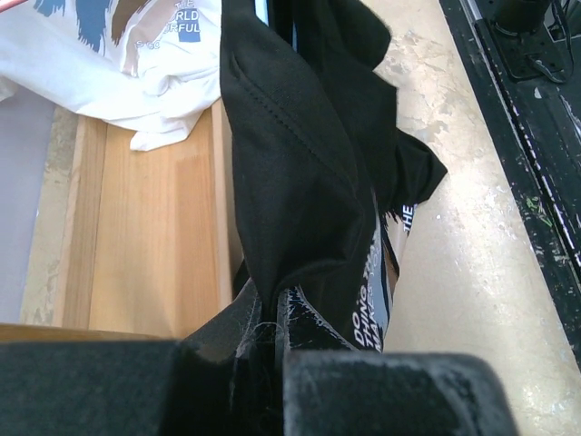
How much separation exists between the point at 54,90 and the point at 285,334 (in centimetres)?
57.8

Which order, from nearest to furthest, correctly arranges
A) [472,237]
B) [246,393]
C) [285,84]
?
1. [246,393]
2. [285,84]
3. [472,237]

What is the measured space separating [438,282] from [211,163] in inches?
14.05

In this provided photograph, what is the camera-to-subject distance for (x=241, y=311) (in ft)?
0.326

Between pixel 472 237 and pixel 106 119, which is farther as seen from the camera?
pixel 106 119

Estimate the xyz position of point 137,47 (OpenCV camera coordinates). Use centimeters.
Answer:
(-24.7, -27.1, 54.7)

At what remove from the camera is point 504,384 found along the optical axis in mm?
378

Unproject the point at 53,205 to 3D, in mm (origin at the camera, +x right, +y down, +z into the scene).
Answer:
(-393, -25, 567)

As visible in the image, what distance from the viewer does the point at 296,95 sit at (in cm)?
11.4

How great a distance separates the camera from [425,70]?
1.762 feet

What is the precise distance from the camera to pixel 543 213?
44.7 cm

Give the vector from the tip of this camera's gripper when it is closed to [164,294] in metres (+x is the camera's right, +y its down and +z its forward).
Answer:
(-0.168, 0.074, 0.326)

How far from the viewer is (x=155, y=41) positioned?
545 millimetres

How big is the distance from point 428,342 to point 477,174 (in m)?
0.229

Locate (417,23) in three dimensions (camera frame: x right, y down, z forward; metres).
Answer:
(0.200, -0.323, 0.571)

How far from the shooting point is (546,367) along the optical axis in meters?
0.379

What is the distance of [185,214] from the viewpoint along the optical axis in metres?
0.512

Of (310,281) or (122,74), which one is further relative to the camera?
(122,74)

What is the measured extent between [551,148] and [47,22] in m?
0.691

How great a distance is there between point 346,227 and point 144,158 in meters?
0.510

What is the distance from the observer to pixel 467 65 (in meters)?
0.530

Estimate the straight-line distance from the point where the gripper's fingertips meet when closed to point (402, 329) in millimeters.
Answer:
316

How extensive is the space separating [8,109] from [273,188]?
64.7 cm

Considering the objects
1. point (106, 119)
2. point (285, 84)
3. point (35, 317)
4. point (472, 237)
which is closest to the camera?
point (285, 84)

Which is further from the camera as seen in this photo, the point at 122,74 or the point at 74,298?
the point at 122,74

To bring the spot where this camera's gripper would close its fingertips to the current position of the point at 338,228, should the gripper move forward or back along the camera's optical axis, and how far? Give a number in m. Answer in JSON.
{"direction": "back", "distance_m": 0.019}

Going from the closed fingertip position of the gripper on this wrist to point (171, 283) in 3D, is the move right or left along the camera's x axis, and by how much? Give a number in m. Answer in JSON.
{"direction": "left", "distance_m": 0.160}
